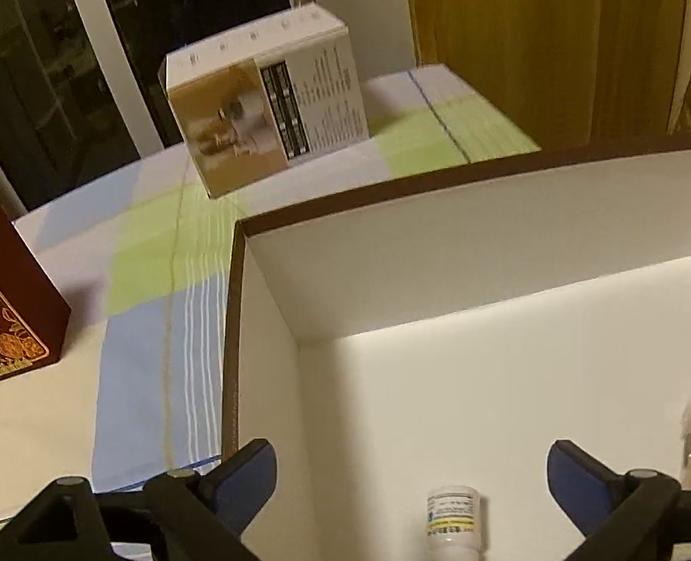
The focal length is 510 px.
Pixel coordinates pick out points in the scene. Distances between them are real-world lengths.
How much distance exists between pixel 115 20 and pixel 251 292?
1.559 meters

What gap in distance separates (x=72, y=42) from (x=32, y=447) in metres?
1.738

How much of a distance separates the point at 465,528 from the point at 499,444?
6.9 cm

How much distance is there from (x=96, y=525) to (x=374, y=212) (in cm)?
24.2

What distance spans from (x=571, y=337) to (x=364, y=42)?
791 mm

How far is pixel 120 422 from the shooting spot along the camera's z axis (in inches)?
14.17

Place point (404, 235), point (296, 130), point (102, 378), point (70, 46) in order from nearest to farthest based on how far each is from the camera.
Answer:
point (404, 235) < point (102, 378) < point (296, 130) < point (70, 46)

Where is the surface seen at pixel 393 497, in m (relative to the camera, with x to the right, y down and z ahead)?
(0.026, 0.125, 0.275)

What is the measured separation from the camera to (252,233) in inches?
11.63

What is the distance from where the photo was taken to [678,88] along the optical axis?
0.762 meters

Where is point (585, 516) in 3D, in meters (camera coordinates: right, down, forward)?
(0.053, 0.053, 0.097)

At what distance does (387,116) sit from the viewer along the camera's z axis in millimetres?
583

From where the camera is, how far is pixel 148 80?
159.6cm

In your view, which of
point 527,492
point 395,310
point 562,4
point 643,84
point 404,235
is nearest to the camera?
point 527,492

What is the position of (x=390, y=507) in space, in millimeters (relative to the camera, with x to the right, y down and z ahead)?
(24, 130, 271)

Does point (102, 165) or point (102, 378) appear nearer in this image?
point (102, 378)

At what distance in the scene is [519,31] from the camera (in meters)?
0.659

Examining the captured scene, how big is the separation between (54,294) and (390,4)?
59.7cm

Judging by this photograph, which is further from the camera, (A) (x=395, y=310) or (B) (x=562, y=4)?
(B) (x=562, y=4)

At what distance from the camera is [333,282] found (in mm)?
328

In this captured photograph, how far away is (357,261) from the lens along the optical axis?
0.317m

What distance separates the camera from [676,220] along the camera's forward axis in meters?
0.314

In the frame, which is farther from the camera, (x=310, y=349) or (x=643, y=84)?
(x=643, y=84)
